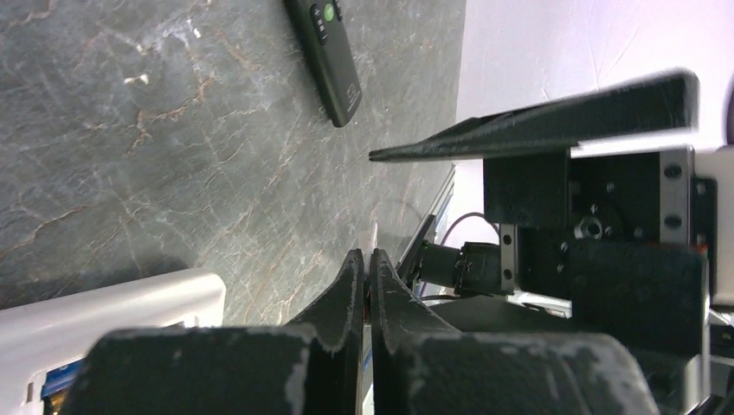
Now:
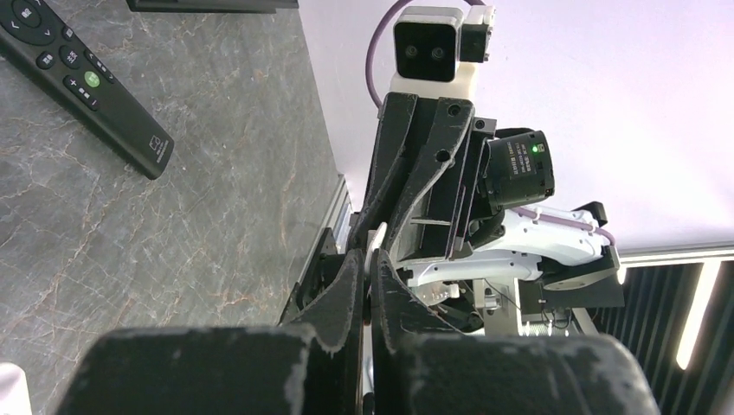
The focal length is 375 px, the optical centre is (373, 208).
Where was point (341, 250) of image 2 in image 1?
[436, 240]
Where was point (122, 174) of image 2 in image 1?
[316, 114]
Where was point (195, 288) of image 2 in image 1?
[334, 244]
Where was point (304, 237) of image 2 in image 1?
[415, 219]
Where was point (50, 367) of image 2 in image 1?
[230, 287]
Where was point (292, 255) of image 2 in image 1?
[402, 234]
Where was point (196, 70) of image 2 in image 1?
[388, 26]
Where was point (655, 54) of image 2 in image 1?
out of view
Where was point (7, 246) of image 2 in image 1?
[231, 161]
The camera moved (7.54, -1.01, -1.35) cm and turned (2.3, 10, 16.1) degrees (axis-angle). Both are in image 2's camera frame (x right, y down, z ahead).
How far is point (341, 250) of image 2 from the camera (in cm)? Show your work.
Match in image 1: (436, 240)
Lens distortion: small
Corrected for the turn = (436, 240) rotated by (-2.3, -10, -16.1) degrees = (379, 245)
Parallax in x = 379 - 341 = 38 px
Pixels from centre = 379 - 373 = 6 px
Depth = (focal length * move right - pixels from centre * move ahead) / parallax = (375 * 7.54 - 6 * (-1.35)) / 38 = (2827.5 - (-8.1)) / 38 = 2835.6 / 38 = 74.6 cm
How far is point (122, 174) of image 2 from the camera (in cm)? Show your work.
Match in image 1: (316, 114)
Lens distortion: small
Corrected for the turn = (316, 114) rotated by (-2.3, -10, -16.1) degrees = (225, 155)
Parallax in x = 225 - 122 = 103 px
Pixels from centre = 225 - 373 = -148 px
Depth = (focal length * move right - pixels from centre * move ahead) / parallax = (375 * 7.54 - (-148) * (-1.35)) / 103 = (2827.5 - 199.8) / 103 = 2627.7 / 103 = 25.5 cm
